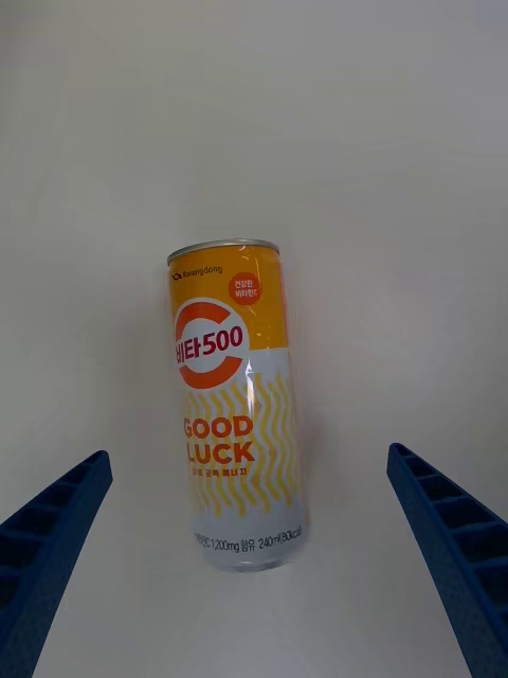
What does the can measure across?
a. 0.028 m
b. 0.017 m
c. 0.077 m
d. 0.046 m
d. 0.046 m

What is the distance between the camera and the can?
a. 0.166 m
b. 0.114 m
a. 0.166 m

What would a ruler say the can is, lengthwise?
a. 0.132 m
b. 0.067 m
a. 0.132 m

